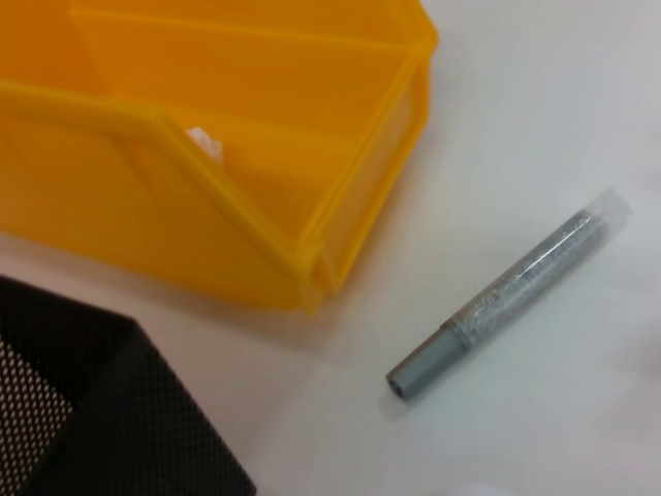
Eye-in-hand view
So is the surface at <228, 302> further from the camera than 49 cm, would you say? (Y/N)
N

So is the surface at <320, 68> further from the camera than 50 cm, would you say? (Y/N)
N

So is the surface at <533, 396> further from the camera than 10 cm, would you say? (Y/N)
Y

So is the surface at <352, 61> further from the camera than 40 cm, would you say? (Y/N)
N

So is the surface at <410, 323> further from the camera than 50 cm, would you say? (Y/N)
N

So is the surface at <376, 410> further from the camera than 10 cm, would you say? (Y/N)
Y

